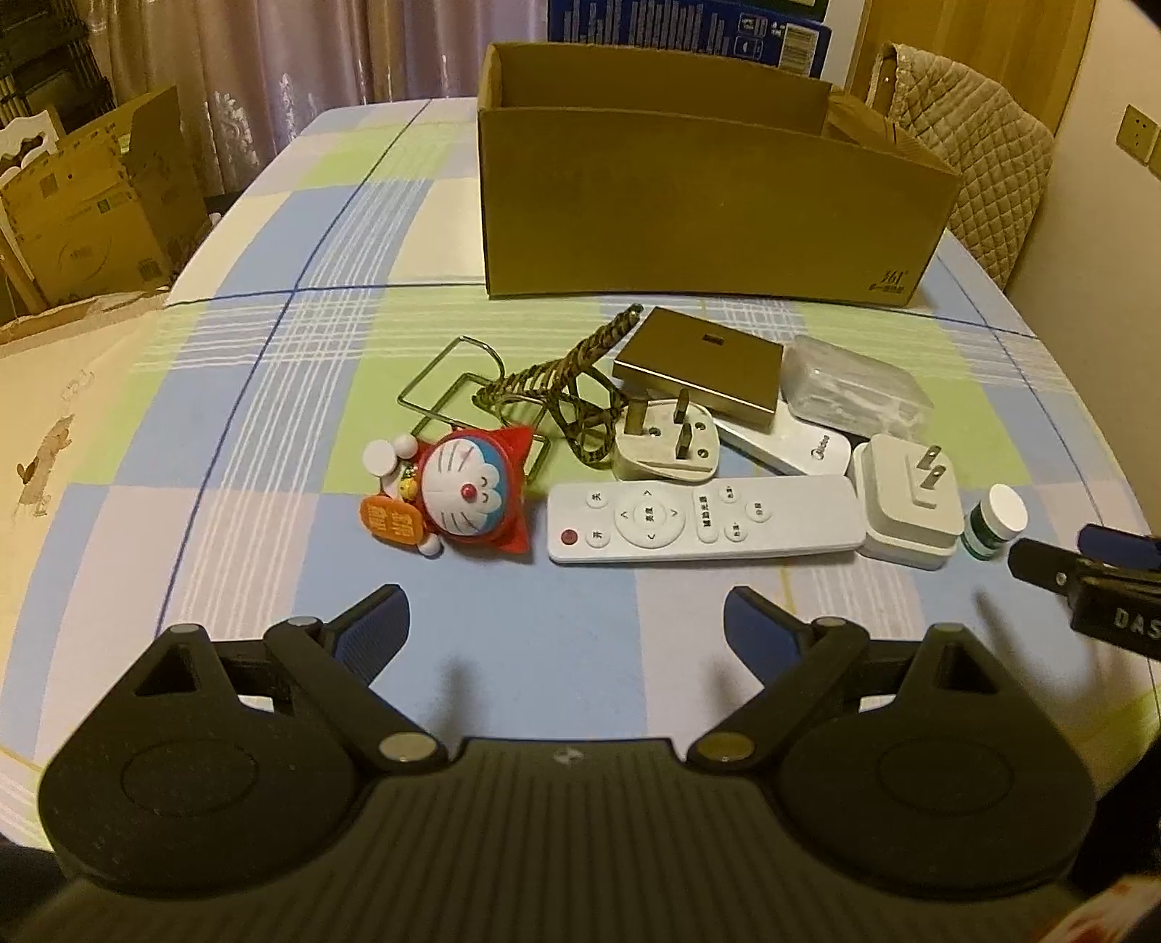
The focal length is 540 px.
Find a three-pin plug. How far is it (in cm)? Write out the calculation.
Position in the image: (665, 442)
Endpoints: (615, 437), (719, 443)
Size in pixels = sqrt((719 - 615)**2 + (443 - 437)**2) = 104 px
True size ~ 5.0 cm
Depth = focal length * true size / size in pixels = 540 * 5.0 / 104 = 26.0 cm
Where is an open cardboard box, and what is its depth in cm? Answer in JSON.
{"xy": [696, 211], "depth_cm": 29.6}
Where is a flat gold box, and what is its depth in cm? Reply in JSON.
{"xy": [700, 370], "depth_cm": 27.6}
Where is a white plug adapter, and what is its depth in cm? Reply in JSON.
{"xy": [906, 500], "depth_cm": 22.6}
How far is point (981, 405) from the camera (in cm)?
31.3
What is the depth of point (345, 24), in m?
1.016
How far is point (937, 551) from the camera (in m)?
0.223
